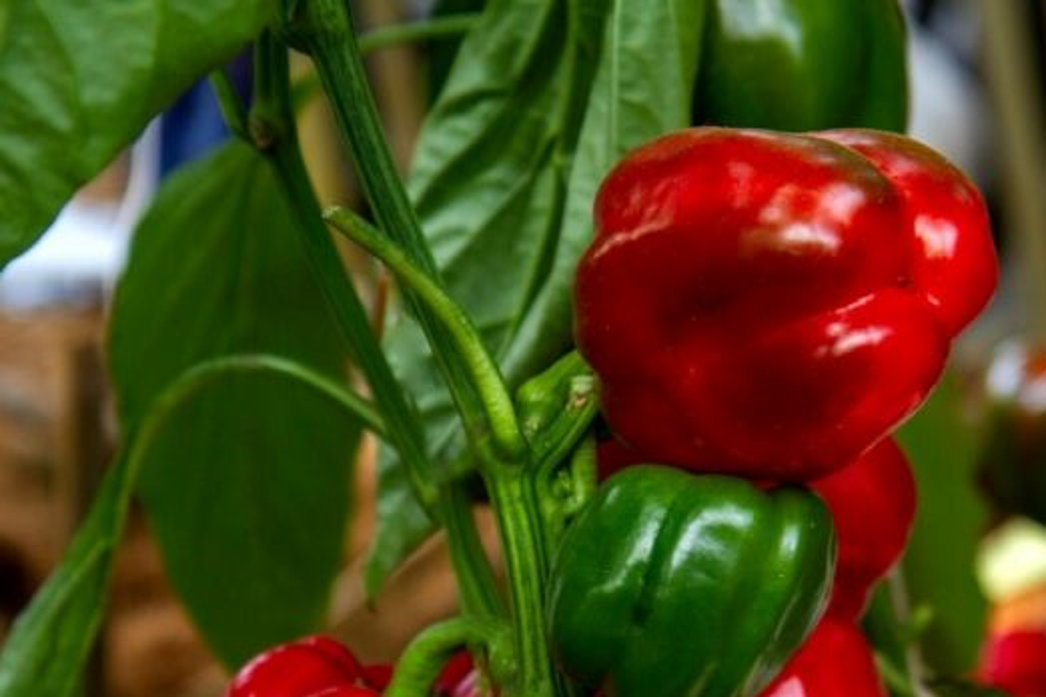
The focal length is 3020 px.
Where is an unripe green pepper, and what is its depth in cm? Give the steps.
Location: (688, 593)
Endpoints: (564, 669), (828, 509)
Span in the image = sqrt((828 - 564)^2 + (669 - 509)^2) = 309 px
Actual span: about 6.4 cm
Depth = focal length * actual span / span in the image = 3020 * 6.4 / 309 = 62.6 cm
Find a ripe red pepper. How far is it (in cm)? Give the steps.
Location: (776, 293)
Endpoints: (588, 357), (988, 225)
Span in the image = sqrt((988 - 588)^2 + (357 - 225)^2) = 421 px
Actual span: about 8.9 cm
Depth = focal length * actual span / span in the image = 3020 * 8.9 / 421 = 63.8 cm
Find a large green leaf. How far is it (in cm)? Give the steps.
Location: (239, 433)
Endpoints: (207, 161), (263, 645)
Span in the image = sqrt((263 - 207)^2 + (645 - 161)^2) = 487 px
Actual span: about 13.0 cm
Depth = focal length * actual span / span in the image = 3020 * 13.0 / 487 = 80.6 cm
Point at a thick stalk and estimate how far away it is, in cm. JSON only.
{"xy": [530, 647], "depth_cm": 63.3}
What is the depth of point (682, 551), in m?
0.62
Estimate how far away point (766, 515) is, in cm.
62.9
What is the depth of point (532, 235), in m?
0.70
